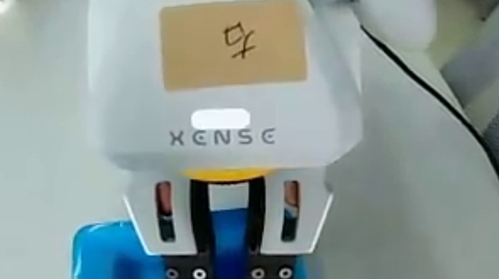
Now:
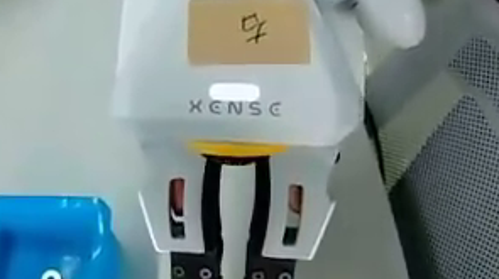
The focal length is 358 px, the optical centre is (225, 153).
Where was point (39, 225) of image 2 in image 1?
hidden
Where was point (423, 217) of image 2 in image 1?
out of view
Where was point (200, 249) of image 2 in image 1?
moved
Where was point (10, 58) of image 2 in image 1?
[65, 55]
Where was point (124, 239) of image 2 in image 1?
hidden
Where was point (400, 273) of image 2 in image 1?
out of view
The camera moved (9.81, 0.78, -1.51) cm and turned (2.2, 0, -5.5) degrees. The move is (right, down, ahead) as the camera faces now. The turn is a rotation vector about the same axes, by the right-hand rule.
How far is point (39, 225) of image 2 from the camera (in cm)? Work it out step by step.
Match in image 1: hidden, so can't triangulate
Estimated depth ≈ 22.9 cm
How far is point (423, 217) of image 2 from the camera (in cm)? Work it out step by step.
Match in image 1: out of view, so can't triangulate
Estimated depth ≈ 27.1 cm
